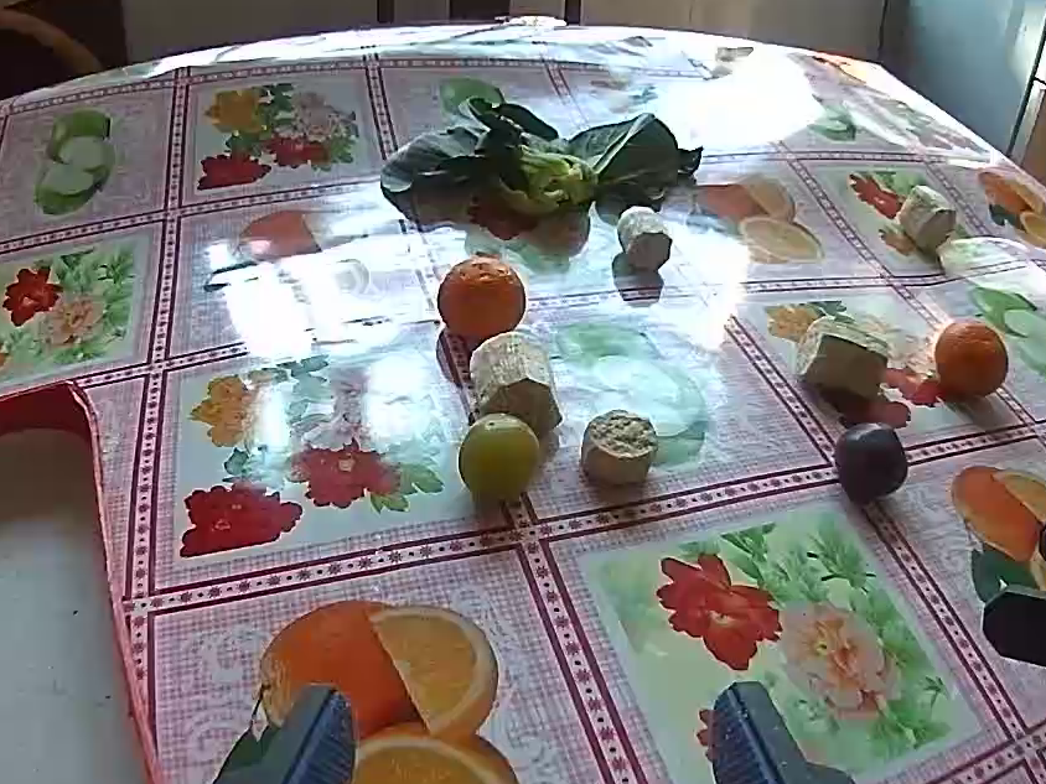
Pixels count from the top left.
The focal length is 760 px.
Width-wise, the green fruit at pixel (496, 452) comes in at 2.5 cm.
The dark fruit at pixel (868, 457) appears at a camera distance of 24.9 cm.
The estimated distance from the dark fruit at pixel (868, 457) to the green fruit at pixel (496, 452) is 13.0 cm.
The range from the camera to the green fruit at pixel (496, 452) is 23.6 cm.
